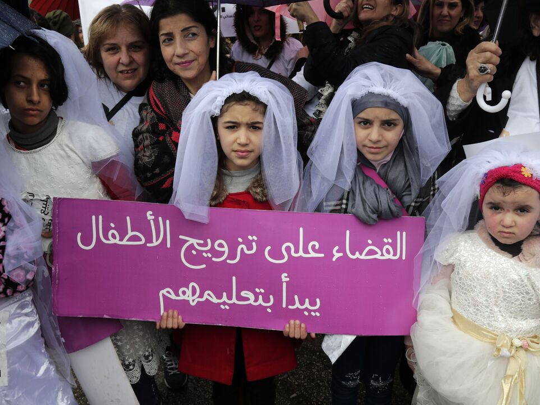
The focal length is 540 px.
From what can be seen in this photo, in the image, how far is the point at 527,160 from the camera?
7.70 feet

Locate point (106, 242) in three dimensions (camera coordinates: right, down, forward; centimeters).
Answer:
(-78, 19, 253)

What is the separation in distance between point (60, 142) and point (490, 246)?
2.07 meters

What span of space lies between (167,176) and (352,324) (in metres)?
1.18

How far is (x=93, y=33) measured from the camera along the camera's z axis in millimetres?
3250

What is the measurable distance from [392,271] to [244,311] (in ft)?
2.32

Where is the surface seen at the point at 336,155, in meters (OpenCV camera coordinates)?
(0.30, -0.22, 2.52)

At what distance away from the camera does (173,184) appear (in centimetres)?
259

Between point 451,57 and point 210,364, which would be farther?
point 451,57

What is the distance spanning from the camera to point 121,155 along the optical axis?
280 centimetres

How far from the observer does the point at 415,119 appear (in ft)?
8.31

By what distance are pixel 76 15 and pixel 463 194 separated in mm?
3681

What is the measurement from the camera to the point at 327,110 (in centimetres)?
262

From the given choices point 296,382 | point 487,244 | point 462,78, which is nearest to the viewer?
point 487,244

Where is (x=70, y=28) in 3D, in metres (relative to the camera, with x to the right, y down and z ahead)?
(-1.92, -1.68, 5.13)

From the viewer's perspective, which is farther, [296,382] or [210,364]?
[296,382]

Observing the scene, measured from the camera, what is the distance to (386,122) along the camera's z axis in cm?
254

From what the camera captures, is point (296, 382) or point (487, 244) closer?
point (487, 244)

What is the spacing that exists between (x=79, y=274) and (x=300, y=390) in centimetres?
177

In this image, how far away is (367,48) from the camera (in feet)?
10.6

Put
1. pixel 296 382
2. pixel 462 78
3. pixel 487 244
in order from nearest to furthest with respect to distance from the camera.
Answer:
1. pixel 487 244
2. pixel 462 78
3. pixel 296 382

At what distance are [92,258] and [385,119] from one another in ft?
4.99

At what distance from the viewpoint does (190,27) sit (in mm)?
2964
